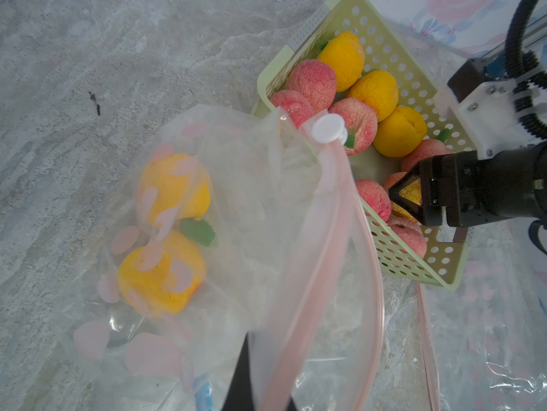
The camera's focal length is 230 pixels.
Question: Checking: how far is the spot at [261, 40] from my camera right now (centimeters)? Round it. Digits only.
Answer: 31

Question: Estimate the distance from the camera to the spot at [434, 133]. In centimeters, please. Round it. Digits only.
Answer: 35

Question: Could you estimate how far the spot at [91, 134] is from the camera (centimeters)? Round it. Digits only.
Answer: 21

